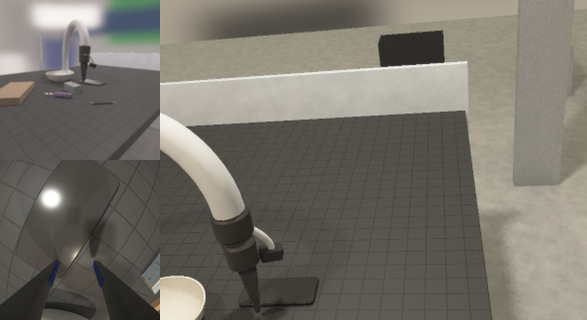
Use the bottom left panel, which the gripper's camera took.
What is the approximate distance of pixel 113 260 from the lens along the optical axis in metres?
0.11

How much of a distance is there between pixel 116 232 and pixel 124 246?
24mm

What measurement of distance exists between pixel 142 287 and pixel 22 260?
238 millimetres

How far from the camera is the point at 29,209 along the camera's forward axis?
0.284 feet

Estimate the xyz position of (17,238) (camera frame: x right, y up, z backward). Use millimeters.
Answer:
(-83, 2, -94)

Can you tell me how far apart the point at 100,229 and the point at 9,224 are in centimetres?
11.9

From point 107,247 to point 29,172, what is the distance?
13.9 centimetres

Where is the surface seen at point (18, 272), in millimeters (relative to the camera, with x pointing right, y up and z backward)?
(-98, -53, -108)

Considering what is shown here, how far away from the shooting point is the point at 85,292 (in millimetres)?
125

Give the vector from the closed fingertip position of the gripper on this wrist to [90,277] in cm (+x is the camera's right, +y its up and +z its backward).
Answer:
(2.0, -2.6, -2.0)

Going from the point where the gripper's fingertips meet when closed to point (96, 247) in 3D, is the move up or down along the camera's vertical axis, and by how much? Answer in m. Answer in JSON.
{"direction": "up", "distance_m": 0.019}

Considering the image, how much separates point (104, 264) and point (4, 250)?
0.494 feet

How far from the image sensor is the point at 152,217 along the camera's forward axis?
0.329 feet

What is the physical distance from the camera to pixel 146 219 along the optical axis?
0.10m

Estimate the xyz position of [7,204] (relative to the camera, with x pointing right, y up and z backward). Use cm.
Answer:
(-9.6, 4.8, -8.1)

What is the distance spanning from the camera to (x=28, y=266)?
105 mm

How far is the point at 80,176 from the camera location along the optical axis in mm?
74

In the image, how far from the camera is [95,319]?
0.526 feet

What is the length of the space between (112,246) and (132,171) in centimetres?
11.3

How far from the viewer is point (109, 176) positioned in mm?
76
